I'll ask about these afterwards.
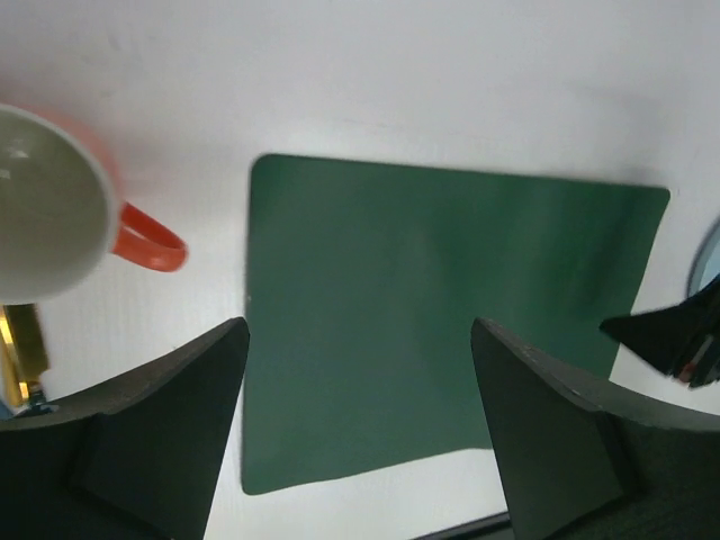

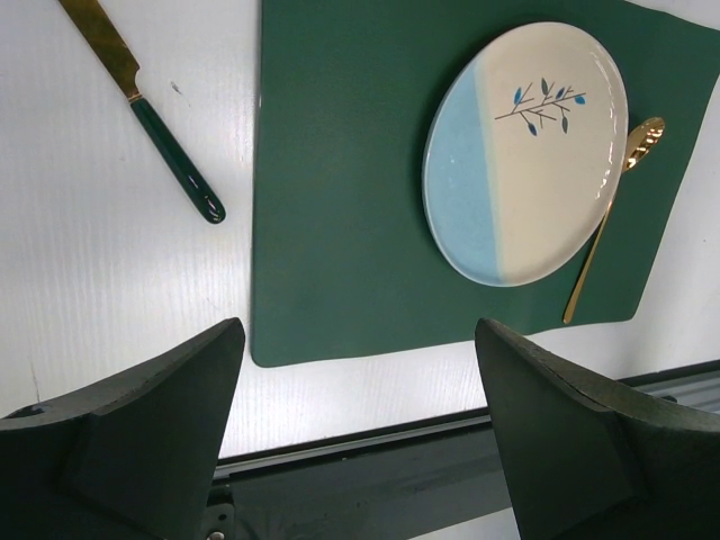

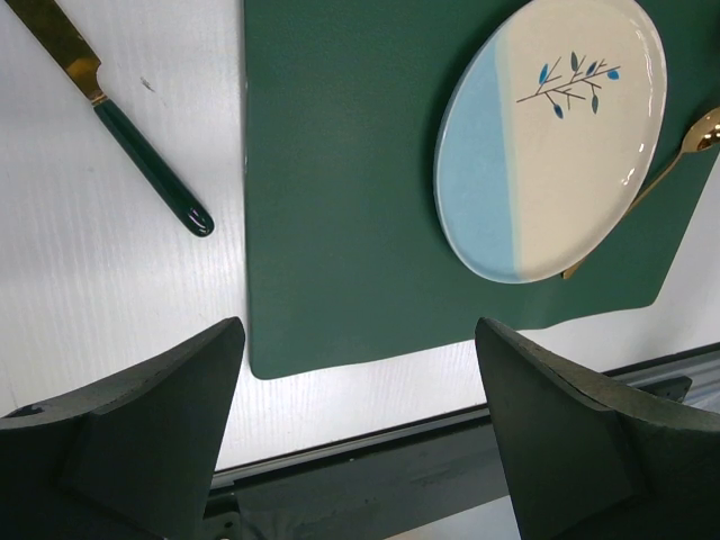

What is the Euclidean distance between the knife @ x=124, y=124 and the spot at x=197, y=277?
0.091 m

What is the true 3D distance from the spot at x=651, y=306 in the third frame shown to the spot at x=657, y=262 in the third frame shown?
0.063 m

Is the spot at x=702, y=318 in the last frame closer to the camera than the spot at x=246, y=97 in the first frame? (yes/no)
No

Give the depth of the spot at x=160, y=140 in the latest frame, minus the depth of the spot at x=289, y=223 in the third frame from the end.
-0.103 m

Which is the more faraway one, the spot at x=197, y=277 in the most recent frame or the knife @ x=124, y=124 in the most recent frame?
The spot at x=197, y=277 in the most recent frame

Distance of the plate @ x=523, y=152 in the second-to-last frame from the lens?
0.351 m

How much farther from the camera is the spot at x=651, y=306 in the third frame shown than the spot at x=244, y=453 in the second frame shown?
0.130 m

